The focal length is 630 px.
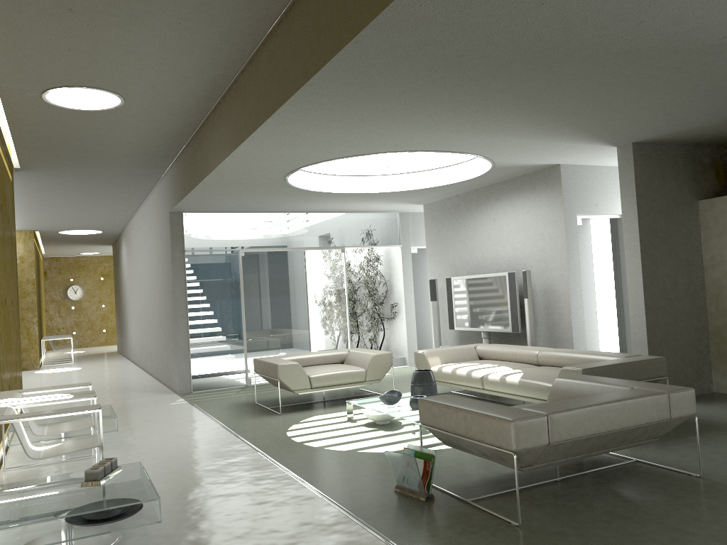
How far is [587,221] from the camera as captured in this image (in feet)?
25.7

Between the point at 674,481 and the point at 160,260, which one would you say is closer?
the point at 674,481

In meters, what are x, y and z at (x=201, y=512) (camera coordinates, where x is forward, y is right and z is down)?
(3.95, -1.01, 1.51)

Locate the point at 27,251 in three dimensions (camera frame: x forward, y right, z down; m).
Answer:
(14.87, -7.94, -0.49)

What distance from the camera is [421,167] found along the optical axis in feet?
28.0

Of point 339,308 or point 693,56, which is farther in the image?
point 339,308

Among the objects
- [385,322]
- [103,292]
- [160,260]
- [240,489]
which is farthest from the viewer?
[103,292]

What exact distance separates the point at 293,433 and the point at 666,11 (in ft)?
15.2

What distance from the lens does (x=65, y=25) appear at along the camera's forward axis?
4390 mm

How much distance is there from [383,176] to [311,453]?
4.54 metres

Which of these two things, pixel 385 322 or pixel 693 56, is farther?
pixel 385 322

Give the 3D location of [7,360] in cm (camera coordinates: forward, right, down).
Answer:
(652, -369, 91)

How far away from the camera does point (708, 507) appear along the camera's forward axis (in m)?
3.51

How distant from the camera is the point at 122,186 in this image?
33.9 feet

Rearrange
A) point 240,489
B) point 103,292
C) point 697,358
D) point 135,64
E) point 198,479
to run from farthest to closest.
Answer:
point 103,292 → point 697,358 → point 135,64 → point 198,479 → point 240,489

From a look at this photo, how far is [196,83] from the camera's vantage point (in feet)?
18.7

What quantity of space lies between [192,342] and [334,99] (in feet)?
19.4

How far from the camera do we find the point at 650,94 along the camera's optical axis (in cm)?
483

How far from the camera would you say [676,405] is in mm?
3946

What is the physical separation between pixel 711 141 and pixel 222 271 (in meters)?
6.71

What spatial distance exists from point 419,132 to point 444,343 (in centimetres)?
500

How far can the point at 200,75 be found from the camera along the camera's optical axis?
5.51m

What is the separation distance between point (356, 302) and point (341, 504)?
26.4ft
